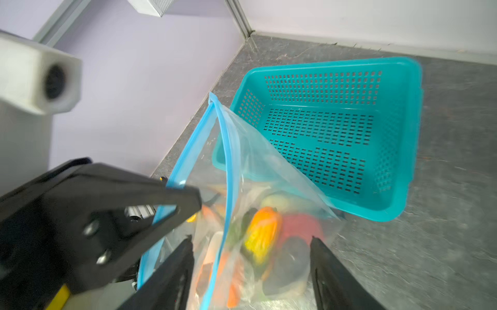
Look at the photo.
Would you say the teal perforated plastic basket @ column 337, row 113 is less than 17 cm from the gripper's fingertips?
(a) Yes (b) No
(b)
